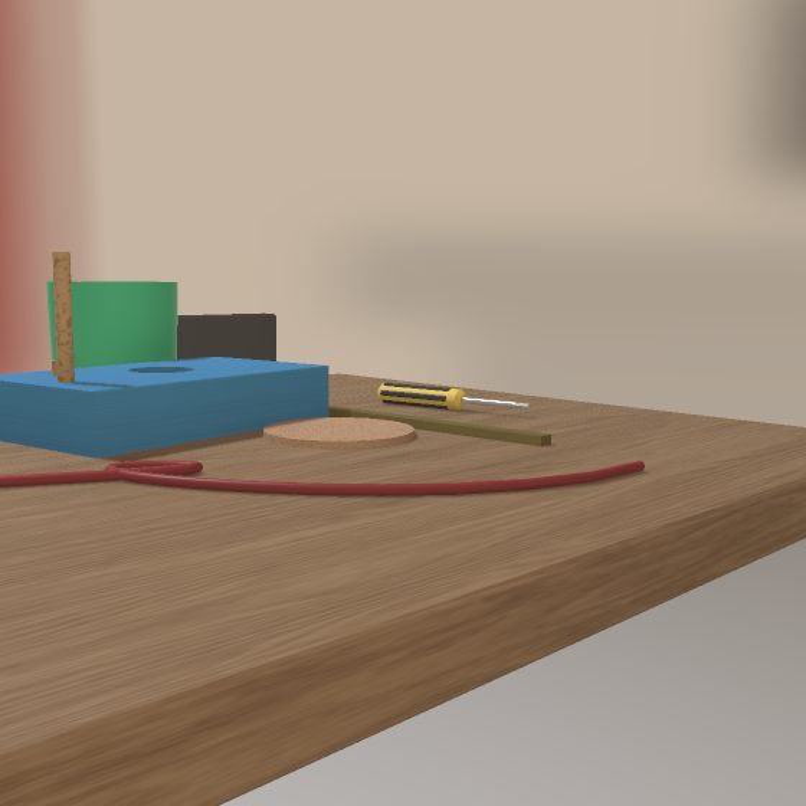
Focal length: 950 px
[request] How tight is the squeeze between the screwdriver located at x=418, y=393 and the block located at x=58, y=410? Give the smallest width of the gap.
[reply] ~71 mm
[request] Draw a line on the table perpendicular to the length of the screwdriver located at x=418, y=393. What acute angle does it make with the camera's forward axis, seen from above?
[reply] ~35 deg
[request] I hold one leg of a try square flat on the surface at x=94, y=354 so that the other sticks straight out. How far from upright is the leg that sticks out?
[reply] ~88 deg
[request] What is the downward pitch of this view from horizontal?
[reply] ~7 deg
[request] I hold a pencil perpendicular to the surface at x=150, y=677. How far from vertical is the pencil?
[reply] ~0 deg
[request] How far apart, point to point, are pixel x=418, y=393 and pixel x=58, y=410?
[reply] ~256 mm
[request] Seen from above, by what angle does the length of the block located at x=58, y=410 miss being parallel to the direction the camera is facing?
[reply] ~35 deg
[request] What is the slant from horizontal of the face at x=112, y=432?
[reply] ~90 deg
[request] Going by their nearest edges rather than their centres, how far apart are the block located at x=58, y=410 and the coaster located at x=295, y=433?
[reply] ~7 mm
